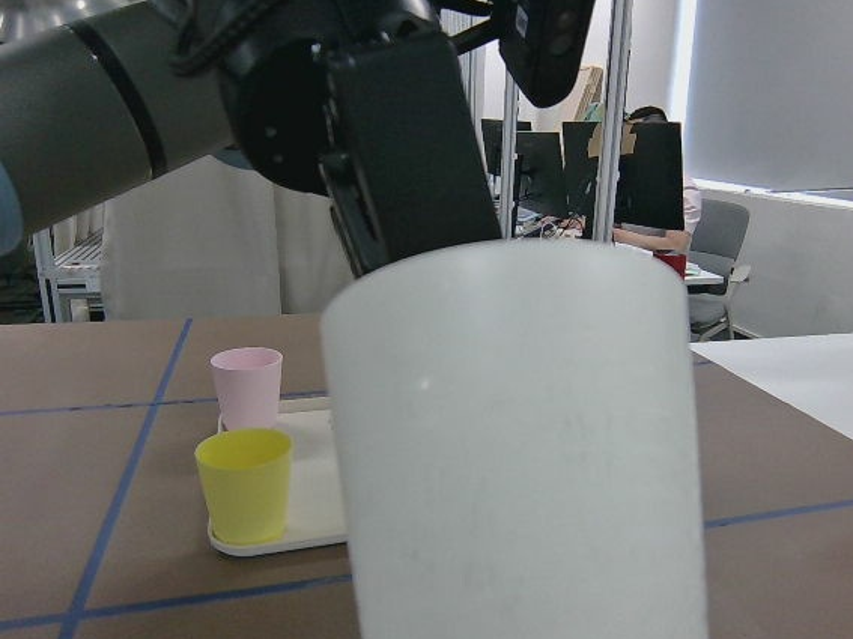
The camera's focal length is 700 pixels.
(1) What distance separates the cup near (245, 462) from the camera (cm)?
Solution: About 60.9cm.
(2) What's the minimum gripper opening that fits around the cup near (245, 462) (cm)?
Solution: About 6.7cm, judging by the image.
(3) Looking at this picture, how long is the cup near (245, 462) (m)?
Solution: close to 0.098m
